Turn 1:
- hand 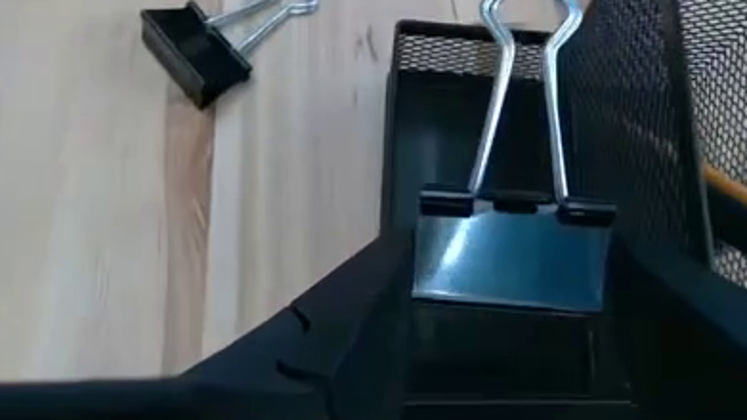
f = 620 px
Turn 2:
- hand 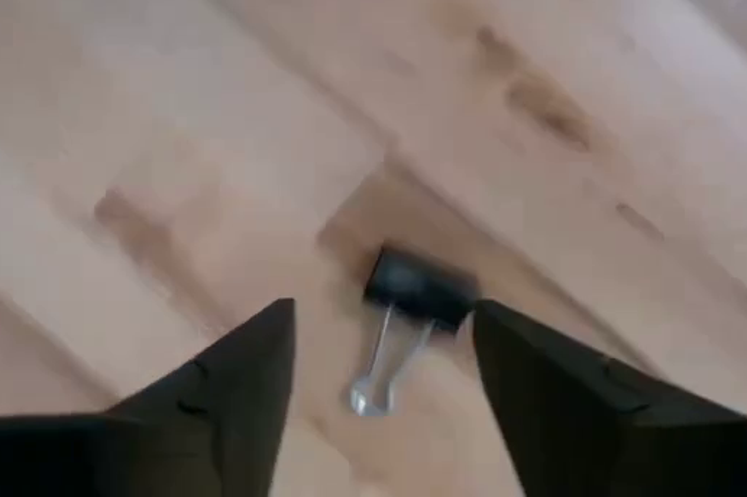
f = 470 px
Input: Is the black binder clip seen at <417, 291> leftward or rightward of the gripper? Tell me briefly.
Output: Relative to my fingers, the black binder clip seen at <417, 291> is on my right.
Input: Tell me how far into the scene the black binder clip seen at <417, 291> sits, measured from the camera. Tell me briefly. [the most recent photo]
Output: In camera coordinates, the black binder clip seen at <417, 291> has a depth of 151 millimeters.
